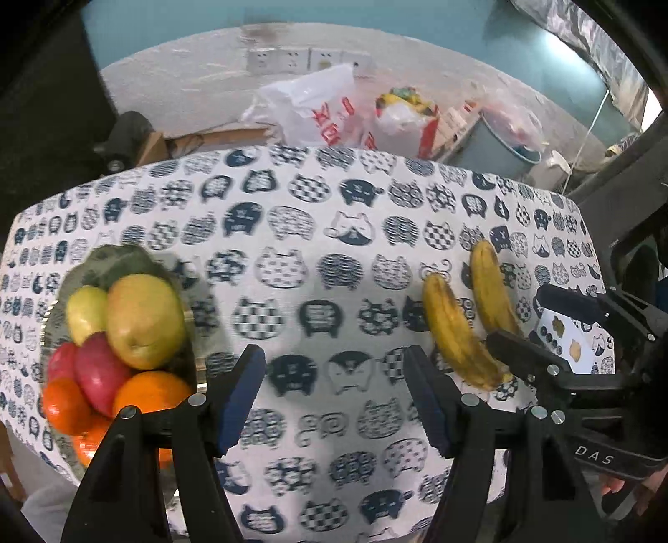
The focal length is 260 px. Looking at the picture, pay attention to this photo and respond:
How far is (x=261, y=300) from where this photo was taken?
20.0cm

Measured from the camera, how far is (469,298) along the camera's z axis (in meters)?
0.251

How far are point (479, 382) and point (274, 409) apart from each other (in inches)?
7.12

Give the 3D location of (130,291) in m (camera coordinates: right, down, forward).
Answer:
(-0.131, 0.006, 0.128)

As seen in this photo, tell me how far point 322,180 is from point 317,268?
9.8cm

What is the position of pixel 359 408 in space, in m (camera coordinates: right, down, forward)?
(0.023, 0.106, 0.195)

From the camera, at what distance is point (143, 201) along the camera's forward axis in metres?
0.226

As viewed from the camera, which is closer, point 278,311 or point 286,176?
point 278,311

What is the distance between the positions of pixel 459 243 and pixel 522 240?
123 mm

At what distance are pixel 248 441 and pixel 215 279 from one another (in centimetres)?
13.6

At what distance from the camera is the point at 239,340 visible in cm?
18.6

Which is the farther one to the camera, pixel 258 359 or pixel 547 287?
pixel 547 287

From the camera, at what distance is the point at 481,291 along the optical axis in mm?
234

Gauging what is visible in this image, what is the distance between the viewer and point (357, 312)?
223 millimetres

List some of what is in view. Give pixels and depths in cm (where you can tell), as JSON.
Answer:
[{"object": "cat-print tablecloth", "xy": [317, 259], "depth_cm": 22.7}, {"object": "red-and-white bag", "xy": [411, 121], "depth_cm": 48.7}, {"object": "dish", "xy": [119, 261], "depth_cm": 18.0}, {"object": "small printed card", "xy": [568, 338]}, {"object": "grey bucket", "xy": [501, 146], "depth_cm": 52.6}]

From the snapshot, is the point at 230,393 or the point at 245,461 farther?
the point at 245,461

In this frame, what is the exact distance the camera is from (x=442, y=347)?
0.694ft

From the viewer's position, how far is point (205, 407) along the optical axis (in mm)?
69
